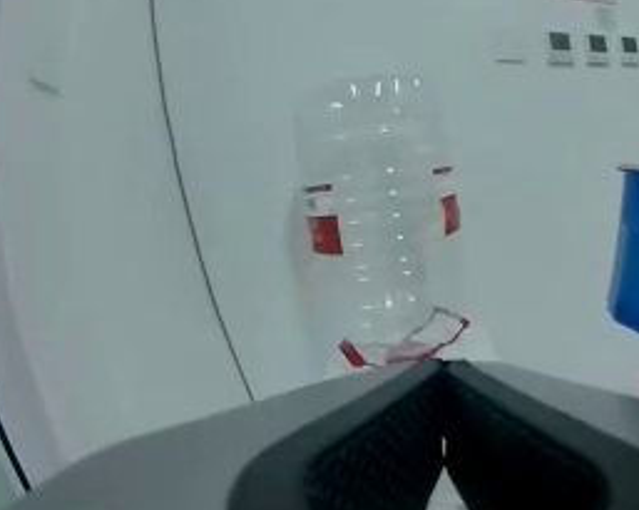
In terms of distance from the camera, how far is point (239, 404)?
82.4 cm

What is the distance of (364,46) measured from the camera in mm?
716

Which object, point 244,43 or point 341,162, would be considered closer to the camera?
point 341,162

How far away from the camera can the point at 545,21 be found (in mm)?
712

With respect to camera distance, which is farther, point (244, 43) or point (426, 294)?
point (244, 43)

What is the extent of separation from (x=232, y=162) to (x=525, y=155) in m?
0.662

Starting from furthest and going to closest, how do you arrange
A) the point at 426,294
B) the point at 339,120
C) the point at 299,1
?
the point at 299,1 → the point at 426,294 → the point at 339,120

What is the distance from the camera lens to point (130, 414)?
819mm

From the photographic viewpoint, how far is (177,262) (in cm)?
77.1

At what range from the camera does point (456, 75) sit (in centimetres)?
73.3

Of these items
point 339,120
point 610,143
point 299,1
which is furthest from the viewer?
point 610,143

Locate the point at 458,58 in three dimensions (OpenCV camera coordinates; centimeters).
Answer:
(30.0, -44.4, 72.6)

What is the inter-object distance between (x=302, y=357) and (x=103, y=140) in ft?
1.947

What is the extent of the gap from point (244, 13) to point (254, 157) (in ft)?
1.001

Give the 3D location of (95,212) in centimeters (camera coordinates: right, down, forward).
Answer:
(-45.4, -7.0, 74.7)

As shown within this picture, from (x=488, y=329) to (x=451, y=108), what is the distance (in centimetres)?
53.1

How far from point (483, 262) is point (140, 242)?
28.80 inches

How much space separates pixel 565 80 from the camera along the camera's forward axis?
2.435ft

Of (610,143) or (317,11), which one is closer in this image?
(317,11)

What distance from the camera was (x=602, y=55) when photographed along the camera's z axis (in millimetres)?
731

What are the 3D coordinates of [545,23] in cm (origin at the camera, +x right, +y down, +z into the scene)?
(55.5, -58.6, 71.3)

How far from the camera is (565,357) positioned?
2.837ft

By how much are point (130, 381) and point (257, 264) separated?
37.9 cm
